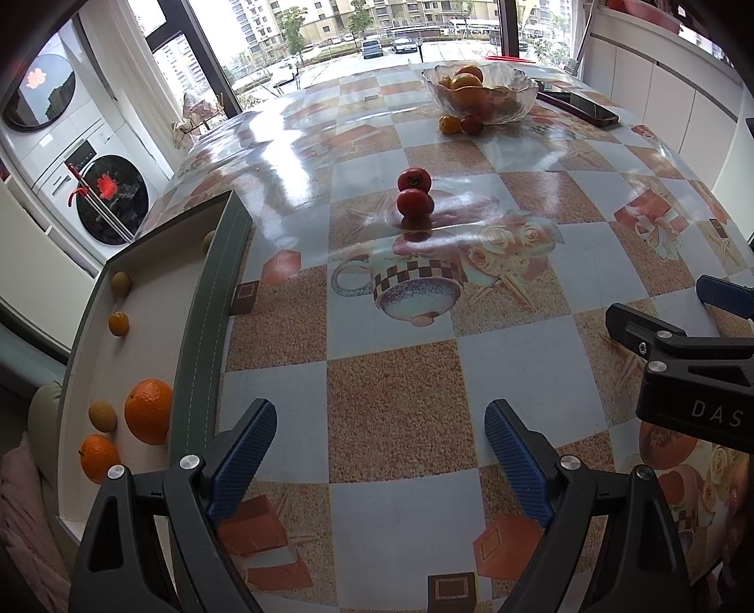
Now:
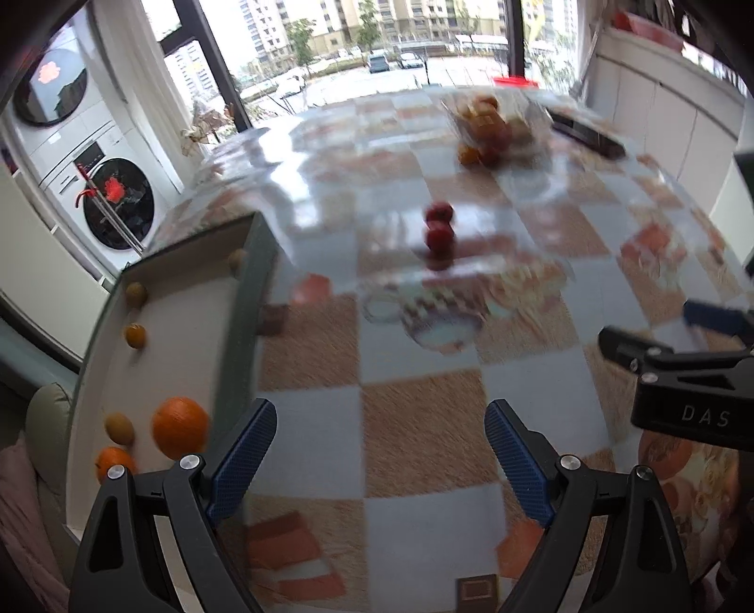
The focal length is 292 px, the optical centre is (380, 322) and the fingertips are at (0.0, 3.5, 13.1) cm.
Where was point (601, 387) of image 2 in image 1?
[595, 360]
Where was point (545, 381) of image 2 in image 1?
[530, 353]
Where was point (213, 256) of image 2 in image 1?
[192, 240]
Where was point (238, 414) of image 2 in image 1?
[208, 396]
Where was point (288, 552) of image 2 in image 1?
[255, 538]
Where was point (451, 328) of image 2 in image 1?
[425, 298]
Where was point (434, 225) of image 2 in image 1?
[409, 192]
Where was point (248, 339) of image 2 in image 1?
[221, 320]
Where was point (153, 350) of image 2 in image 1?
[135, 336]
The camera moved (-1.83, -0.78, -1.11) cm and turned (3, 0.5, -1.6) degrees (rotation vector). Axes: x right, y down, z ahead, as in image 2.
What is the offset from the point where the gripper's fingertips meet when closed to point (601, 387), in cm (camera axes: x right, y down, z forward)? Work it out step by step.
Same point in image 1: (595, 360)
Lens distortion: too large to triangulate
Estimated depth ≈ 12.7 cm
Right of the camera ≈ 12.5 cm
Down from the camera ≈ 3.7 cm
Offset = (right, down, depth) - fingertips = (12.5, 3.7, 12.7) - (0.0, 3.5, 13.1) = (12.5, 0.2, -0.4) cm
Between the fingers? no
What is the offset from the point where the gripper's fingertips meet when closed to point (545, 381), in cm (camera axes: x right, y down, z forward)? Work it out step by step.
Same point in image 1: (530, 353)
Lens distortion: too large to triangulate
Estimated depth ≈ 13.7 cm
Right of the camera ≈ 8.9 cm
Down from the camera ≈ 3.2 cm
Offset = (right, down, depth) - fingertips = (8.9, 3.2, 13.7) - (0.0, 3.5, 13.1) = (8.9, -0.3, 0.6) cm
Between the fingers? no
